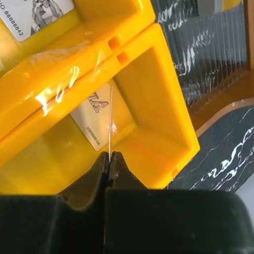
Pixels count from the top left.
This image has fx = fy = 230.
- How far apart are the fingertips and the orange bin at (151, 79)? Reply in plain English.
- Around 6.6 cm, I'd say.
- Determine how far the end effector tips are from the credit card at (110, 121). Reply in plain English.
- The fingertips are 8.6 cm from the credit card at (110, 121).
